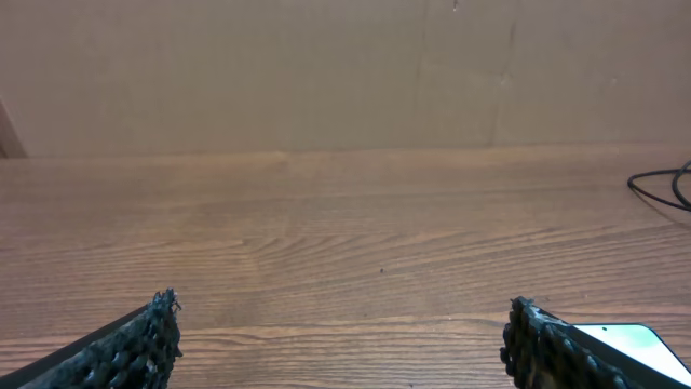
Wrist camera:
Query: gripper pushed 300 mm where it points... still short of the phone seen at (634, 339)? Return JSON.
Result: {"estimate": false}
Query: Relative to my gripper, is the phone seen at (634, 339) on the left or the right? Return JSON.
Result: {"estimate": "right"}
